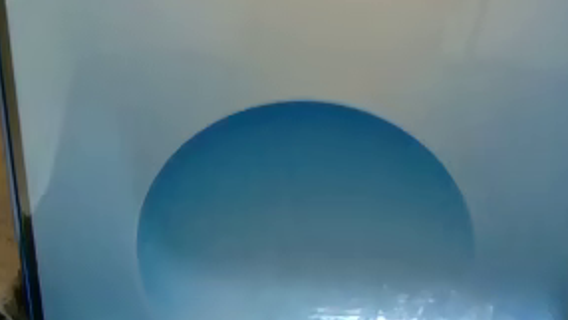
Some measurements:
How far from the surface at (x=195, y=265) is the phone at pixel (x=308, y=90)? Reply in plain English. A string stretched from the phone at pixel (x=308, y=90) to the surface at (x=195, y=265) would measure 29 millimeters.
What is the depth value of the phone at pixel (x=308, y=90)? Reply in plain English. The estimated depth of the phone at pixel (x=308, y=90) from the camera is 81 millimeters.
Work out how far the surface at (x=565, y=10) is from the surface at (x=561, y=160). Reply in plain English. The surface at (x=565, y=10) and the surface at (x=561, y=160) sit about 20 millimeters from each other.
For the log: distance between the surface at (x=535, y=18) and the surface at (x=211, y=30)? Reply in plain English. The estimated distance from the surface at (x=211, y=30) to the surface at (x=535, y=18) is 40 millimeters.
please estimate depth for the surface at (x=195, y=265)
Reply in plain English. Looking through the camera, the surface at (x=195, y=265) is about 91 millimeters away.
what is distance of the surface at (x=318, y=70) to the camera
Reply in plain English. The camera sees the surface at (x=318, y=70) at a depth of 80 millimeters.
